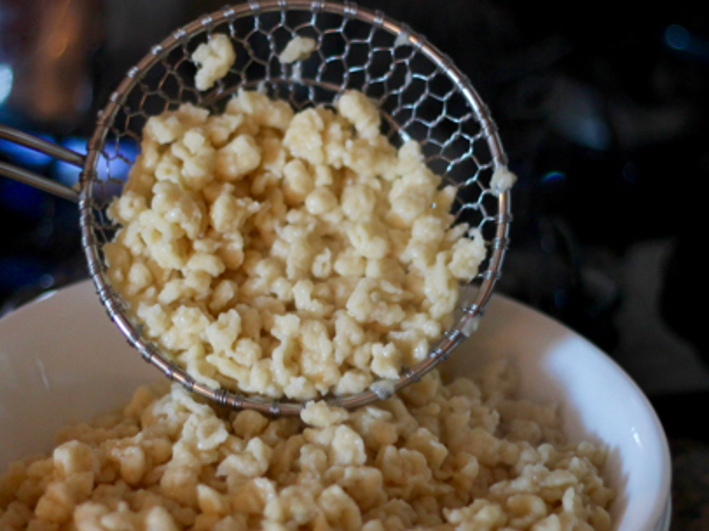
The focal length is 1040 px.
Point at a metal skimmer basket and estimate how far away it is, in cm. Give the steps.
Position in the image: (306, 84)
Edges: (93, 137), (498, 140)
Span in the image = sqrt((498 - 93)^2 + (140 - 137)^2) = 405 px
Actual span ≈ 13.3 cm
Depth = focal length * actual span / span in the image = 1040 * 13.3 / 405 = 34.2 cm
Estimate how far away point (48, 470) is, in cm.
27.4
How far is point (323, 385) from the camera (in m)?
0.283
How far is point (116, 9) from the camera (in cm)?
33.8
